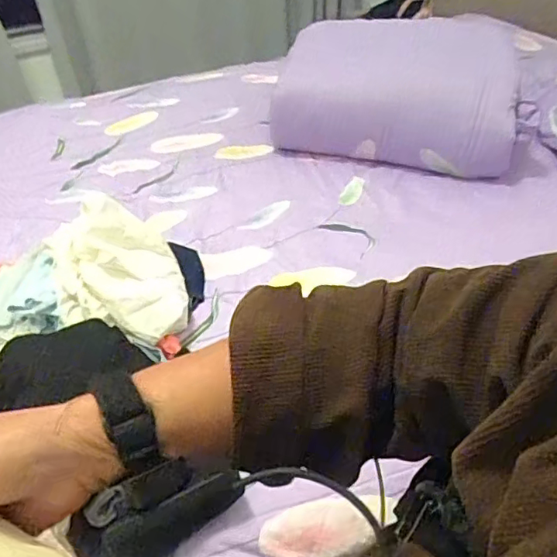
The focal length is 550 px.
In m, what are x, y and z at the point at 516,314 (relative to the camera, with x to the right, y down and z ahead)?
(0.123, 0.018, 0.285)

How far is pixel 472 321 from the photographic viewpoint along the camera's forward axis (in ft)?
0.976

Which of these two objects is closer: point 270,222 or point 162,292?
point 162,292

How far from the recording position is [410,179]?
55.06 inches

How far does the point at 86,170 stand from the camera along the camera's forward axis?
150.0cm

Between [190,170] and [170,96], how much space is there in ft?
1.594

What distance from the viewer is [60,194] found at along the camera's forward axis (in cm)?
141.5

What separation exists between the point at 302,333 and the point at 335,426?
0.061 metres

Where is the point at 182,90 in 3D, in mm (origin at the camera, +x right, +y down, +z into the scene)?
(-321, -629, 1843)

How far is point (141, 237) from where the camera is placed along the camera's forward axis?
1.020 metres

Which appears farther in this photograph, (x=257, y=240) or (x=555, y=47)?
(x=555, y=47)

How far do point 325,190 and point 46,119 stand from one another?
0.882 metres

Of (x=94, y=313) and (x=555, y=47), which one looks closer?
(x=94, y=313)

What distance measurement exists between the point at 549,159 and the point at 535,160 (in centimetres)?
4.3

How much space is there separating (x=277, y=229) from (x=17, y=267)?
0.563 metres

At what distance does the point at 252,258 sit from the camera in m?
1.216

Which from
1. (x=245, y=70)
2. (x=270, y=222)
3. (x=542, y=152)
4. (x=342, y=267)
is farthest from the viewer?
(x=245, y=70)

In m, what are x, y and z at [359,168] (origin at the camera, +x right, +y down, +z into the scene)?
(0.215, -0.293, 1.473)

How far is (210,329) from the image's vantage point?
1.013 metres

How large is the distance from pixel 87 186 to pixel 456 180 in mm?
955

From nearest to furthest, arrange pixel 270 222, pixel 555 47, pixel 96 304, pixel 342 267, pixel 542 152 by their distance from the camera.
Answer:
1. pixel 96 304
2. pixel 342 267
3. pixel 270 222
4. pixel 542 152
5. pixel 555 47

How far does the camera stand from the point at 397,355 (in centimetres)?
32.4

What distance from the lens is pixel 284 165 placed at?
4.933 feet
